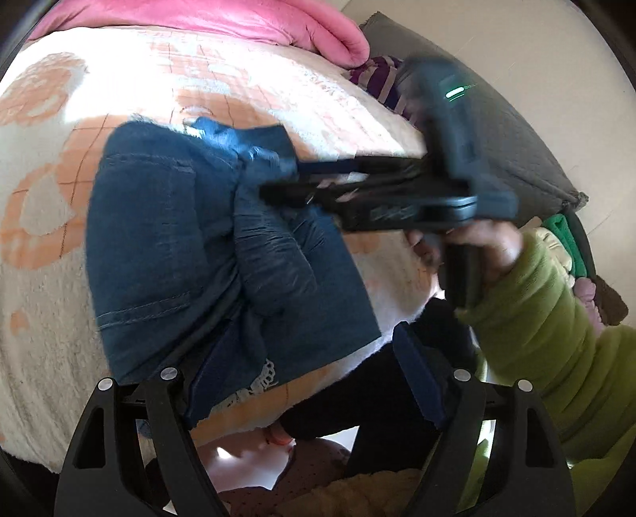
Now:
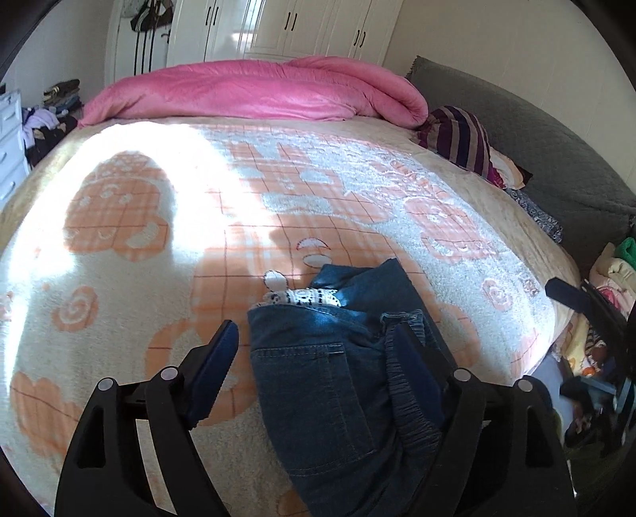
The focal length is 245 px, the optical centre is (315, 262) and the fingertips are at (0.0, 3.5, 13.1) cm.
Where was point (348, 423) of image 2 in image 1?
[178, 245]
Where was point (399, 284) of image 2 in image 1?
[279, 144]
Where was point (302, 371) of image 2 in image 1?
[140, 180]
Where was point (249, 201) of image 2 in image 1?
[148, 77]
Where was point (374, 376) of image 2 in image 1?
[221, 206]
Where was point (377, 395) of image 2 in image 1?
[219, 221]
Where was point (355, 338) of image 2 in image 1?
[210, 164]
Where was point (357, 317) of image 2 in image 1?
[219, 149]
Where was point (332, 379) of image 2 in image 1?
[171, 195]
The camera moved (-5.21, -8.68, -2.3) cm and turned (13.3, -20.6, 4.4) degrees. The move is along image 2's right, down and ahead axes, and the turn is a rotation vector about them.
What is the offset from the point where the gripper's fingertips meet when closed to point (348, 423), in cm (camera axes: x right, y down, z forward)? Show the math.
In image 1: (178, 245)
Lens distortion: too large to triangulate
Estimated depth ≈ 14.3 cm
Right of the camera ≈ 2.3 cm
Down from the camera ≈ 11.3 cm
From the fingertips = (right, down, depth) - fingertips = (2.3, 11.3, 14.3) - (0.0, 3.5, 13.1) = (2.3, 7.8, 1.2) cm
Would the fingertips close on that exact spot? no
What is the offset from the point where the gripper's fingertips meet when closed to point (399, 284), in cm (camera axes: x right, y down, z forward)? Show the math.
In image 1: (279, 144)
Lens distortion: too large to triangulate
Estimated depth ≈ 26.5 cm
Right of the camera ≈ 9.4 cm
Down from the camera ≈ 2.4 cm
From the fingertips = (right, down, depth) - fingertips = (9.4, 2.4, 26.5) - (0.0, 3.5, 13.1) = (9.4, -1.1, 13.4) cm
Would the fingertips close on that exact spot? no
